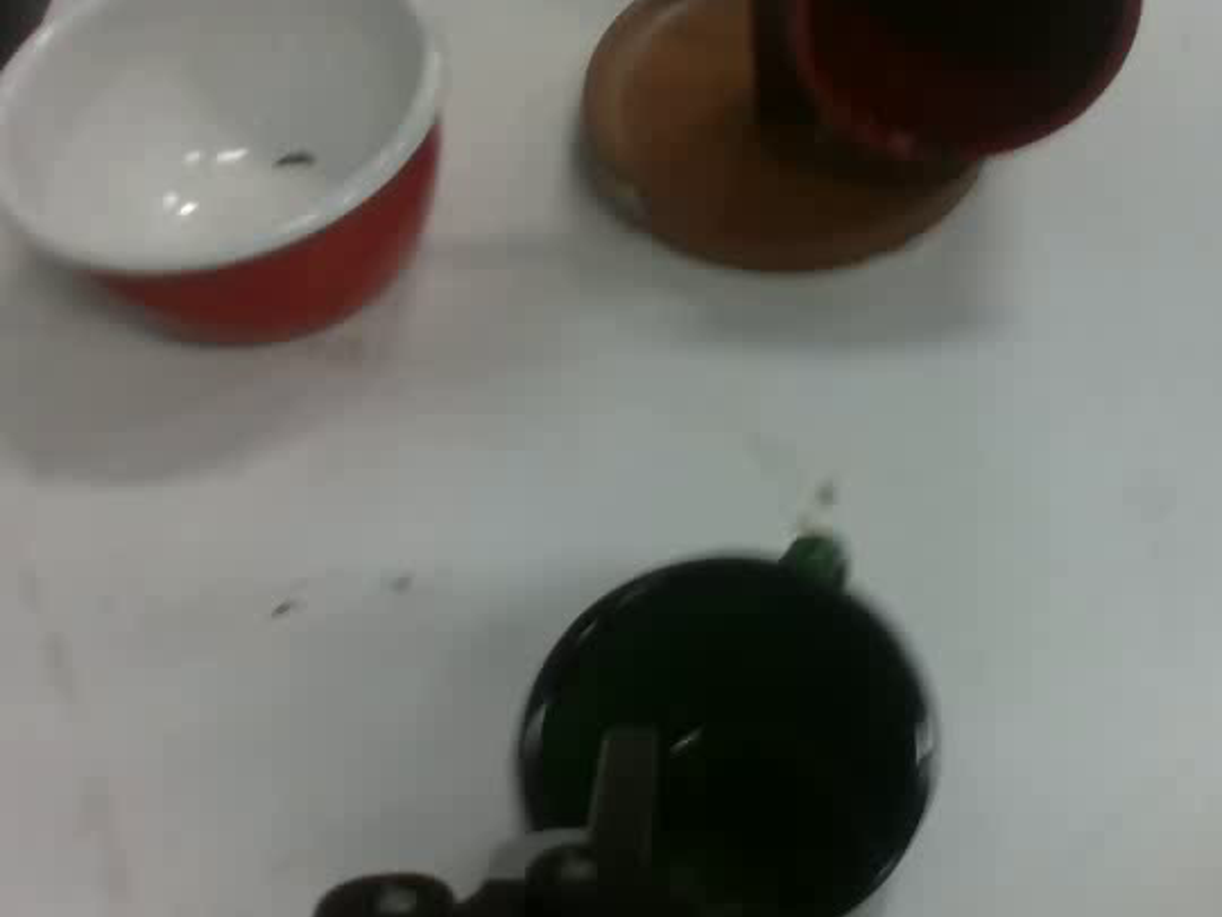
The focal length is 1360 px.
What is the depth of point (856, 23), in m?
0.444
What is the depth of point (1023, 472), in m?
0.425
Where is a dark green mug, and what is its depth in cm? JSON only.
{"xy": [781, 698], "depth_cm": 35.2}
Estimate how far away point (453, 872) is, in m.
0.374
